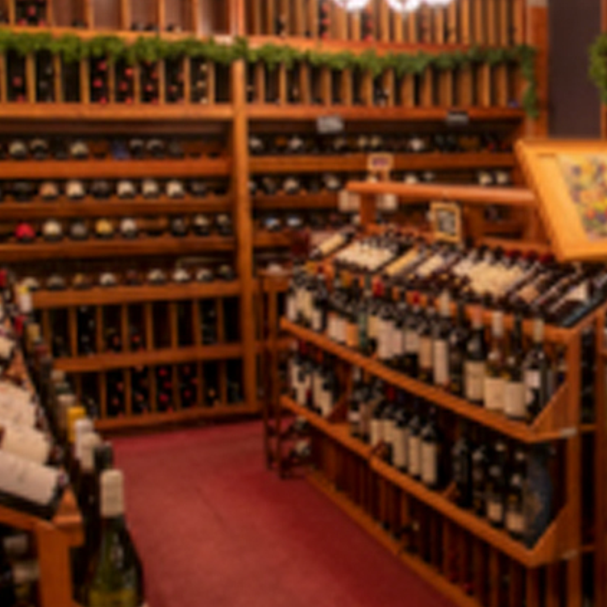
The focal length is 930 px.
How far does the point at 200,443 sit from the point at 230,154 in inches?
76.9

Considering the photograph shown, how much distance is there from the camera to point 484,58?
6.80 meters

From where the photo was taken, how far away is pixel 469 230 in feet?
14.2

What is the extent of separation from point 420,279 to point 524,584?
1.26 metres

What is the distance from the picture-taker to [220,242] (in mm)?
6316

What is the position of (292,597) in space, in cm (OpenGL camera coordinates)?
(-4, -118, -379)

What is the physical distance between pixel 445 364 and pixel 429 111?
3.66m

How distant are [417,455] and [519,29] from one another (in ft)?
14.8

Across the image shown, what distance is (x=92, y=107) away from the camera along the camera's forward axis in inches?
230

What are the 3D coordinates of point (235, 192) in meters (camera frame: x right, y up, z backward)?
(-0.46, 0.76, -6.33)

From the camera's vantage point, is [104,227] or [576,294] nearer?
[576,294]

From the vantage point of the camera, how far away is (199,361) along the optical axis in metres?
6.34

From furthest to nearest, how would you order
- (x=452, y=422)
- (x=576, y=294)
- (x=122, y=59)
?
(x=122, y=59), (x=452, y=422), (x=576, y=294)

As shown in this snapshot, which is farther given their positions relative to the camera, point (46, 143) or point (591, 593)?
point (46, 143)

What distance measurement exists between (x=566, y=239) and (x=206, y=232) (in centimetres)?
362

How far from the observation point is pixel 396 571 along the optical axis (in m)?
3.95

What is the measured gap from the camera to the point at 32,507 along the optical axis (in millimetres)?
1528

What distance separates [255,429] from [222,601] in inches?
97.8

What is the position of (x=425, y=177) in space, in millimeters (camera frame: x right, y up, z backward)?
(931, 964, -7014)

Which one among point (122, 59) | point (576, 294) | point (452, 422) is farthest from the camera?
point (122, 59)

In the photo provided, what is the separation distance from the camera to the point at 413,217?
20.6 ft

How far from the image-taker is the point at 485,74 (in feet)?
22.7

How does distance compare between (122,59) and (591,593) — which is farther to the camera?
(122,59)
